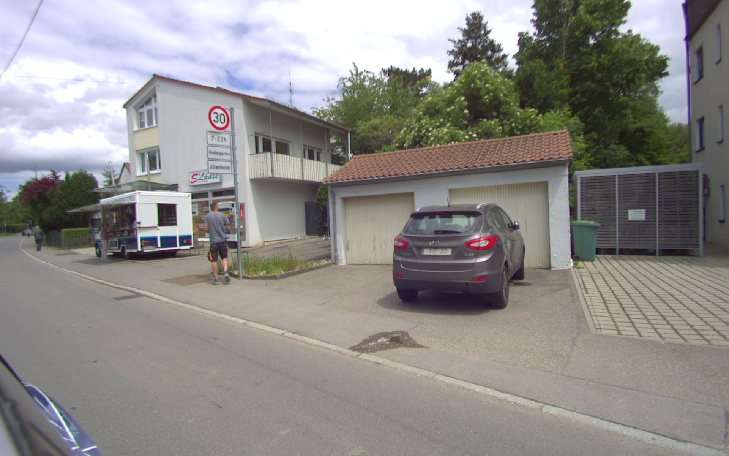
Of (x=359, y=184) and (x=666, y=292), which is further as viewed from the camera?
(x=359, y=184)

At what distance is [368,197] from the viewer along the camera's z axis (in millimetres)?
11389

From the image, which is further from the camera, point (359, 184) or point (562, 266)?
point (359, 184)

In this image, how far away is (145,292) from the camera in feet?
29.3

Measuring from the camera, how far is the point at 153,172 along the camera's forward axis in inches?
926

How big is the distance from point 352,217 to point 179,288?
514 cm

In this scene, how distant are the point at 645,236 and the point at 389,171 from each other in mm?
7576

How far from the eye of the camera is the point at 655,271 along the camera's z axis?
27.9 feet

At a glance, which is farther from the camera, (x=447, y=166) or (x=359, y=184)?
(x=359, y=184)

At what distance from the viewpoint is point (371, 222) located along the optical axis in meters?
11.4

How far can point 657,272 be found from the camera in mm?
8296

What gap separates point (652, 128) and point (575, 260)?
85.2 feet

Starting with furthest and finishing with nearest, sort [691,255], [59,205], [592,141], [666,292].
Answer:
[59,205] > [592,141] > [691,255] > [666,292]

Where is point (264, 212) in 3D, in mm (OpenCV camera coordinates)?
(-5151, -754, 20736)

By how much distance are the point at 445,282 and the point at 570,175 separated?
5.17 m

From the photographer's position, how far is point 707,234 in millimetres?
10246

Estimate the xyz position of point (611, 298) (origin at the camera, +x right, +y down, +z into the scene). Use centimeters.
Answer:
(409, 112, 612)

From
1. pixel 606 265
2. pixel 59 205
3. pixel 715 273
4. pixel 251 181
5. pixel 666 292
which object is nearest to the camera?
pixel 666 292

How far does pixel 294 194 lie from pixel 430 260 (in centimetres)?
1811

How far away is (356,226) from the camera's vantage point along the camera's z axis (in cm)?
1161

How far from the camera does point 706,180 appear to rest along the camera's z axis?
10.2 m

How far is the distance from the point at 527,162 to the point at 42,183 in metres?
38.5

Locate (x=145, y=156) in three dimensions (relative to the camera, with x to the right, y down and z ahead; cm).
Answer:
(-1347, -432, 2393)
